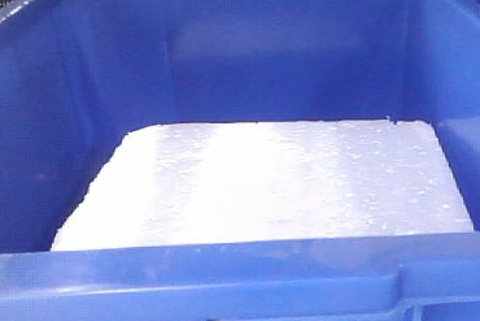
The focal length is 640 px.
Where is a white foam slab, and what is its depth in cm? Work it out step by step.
Position in the image: (178, 183)
Edges: (90, 188), (450, 171)
Size in the image = √((450 − 90)² + (188 − 171)²) = 360 px
Real size ≈ 24.0 cm
Distance = focal length × real size / size in the image = 640 × 24.0 / 360 = 42.7 cm
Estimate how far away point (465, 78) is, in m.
0.446
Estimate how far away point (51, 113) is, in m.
0.538
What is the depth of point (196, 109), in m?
0.643
